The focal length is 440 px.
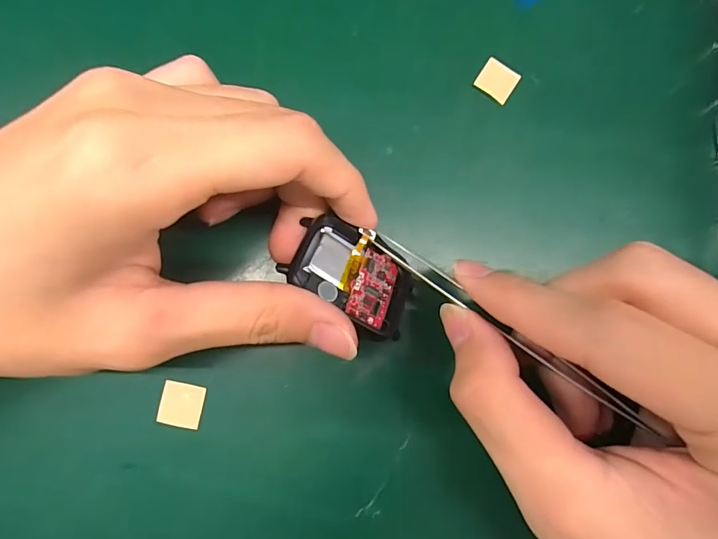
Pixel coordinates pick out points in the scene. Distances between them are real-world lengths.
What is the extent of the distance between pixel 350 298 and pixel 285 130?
0.061 m

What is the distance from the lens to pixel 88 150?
0.318 feet

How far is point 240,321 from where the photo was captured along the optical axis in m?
0.129

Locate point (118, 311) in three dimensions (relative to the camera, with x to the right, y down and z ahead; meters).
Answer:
(-0.065, 0.011, 0.118)

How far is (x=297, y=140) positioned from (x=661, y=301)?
0.106m

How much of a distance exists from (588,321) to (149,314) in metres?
0.117

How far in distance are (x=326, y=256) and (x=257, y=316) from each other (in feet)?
0.117

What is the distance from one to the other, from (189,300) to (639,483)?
130 mm

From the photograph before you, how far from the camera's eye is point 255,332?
13.2 centimetres

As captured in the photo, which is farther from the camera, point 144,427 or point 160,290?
point 144,427

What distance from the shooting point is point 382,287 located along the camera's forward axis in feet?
0.528

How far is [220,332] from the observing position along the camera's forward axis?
5.05 inches

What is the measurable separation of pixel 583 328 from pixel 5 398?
193mm

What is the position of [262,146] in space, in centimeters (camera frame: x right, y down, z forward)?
(-2.6, -3.3, 11.8)

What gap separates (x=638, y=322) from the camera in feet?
0.357

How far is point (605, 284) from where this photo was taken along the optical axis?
12.4cm

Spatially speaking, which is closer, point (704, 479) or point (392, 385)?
point (704, 479)

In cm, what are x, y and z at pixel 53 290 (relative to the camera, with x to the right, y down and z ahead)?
(-7.6, 0.5, 10.9)

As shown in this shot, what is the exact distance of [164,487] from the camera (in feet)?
0.530

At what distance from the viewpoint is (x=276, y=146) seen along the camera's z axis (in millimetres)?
120

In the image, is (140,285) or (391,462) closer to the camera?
(140,285)
